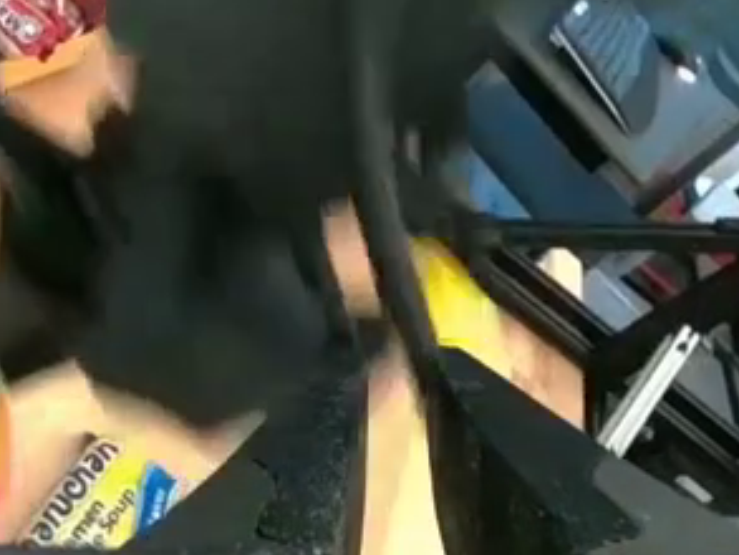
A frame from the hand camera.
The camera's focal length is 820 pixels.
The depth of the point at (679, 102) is 1.409m.
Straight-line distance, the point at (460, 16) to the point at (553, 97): 1.024m.
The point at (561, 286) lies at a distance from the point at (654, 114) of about 0.527m.
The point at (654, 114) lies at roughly 1.269m from the camera.
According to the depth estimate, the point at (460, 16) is 0.136m from the camera.
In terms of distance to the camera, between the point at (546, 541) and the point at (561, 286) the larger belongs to the point at (561, 286).
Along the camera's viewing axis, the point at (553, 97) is 1.112m out.
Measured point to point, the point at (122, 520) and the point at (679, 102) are 1.264m apart.
